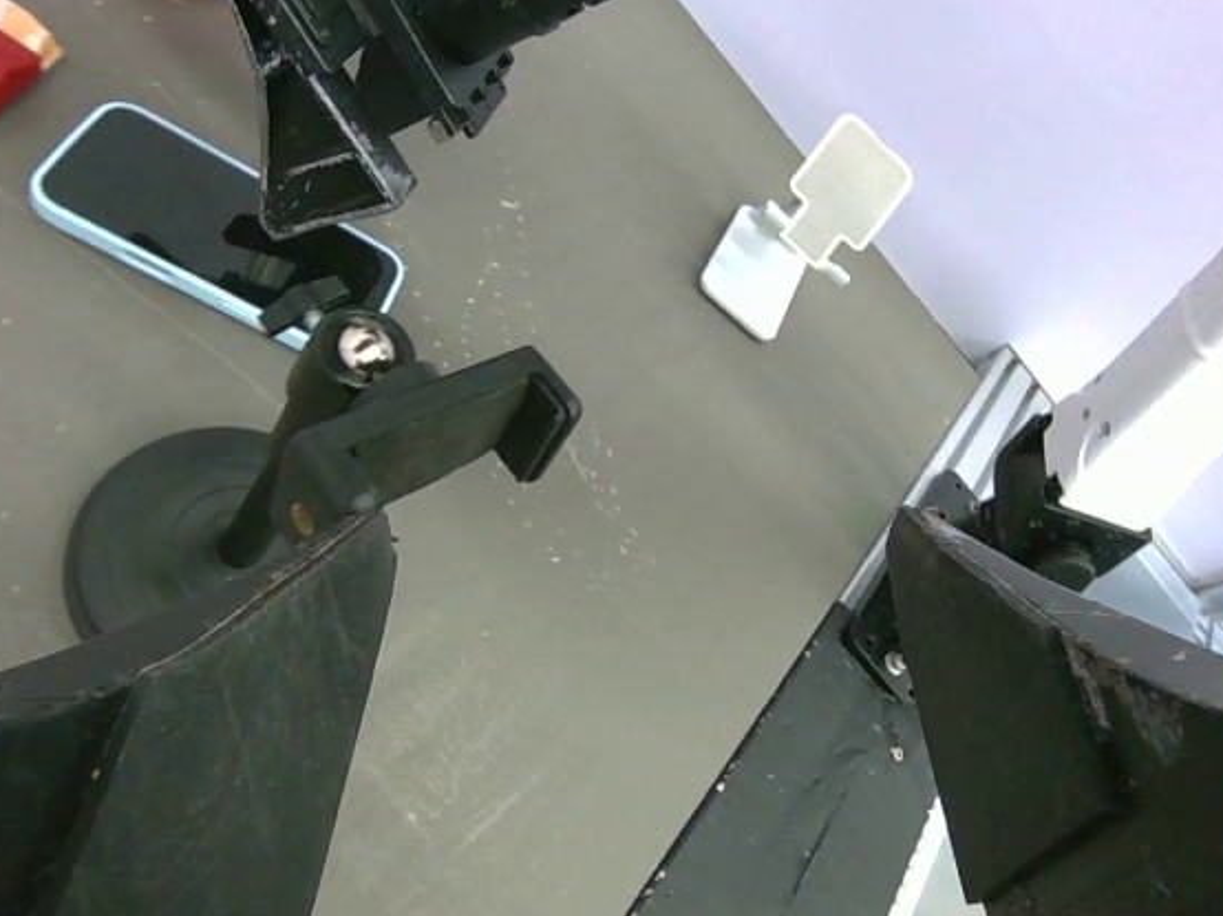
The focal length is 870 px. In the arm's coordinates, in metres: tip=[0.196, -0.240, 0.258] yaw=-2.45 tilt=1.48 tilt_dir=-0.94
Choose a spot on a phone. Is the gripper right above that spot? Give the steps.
Phone: pixel (137, 188)
Going straight down, the gripper lands at: (296, 780)
Error right in the picture ≈ -0.124 m
Error up in the picture ≈ 0.228 m
Picture right, in the arm's axes = (cos(yaw), sin(yaw)) = (cos(-2.45), sin(-2.45)) = (-0.770, -0.638)
Picture up, in the arm's axes = (-sin(yaw), cos(yaw)) = (0.638, -0.770)
Move = error right · picture right + error up · picture up = -0.124 · (-0.770, -0.638) + 0.228 · (0.638, -0.770) = (0.241, -0.096) m
Target = tip + move = (0.196, -0.240) + (0.241, -0.096) = (0.437, -0.336) m
Length of the move = √(0.241² + (-0.096)²) = 0.259 m
Lined up (within 0.02 m)? 0.259 ≥ 0.02, so no
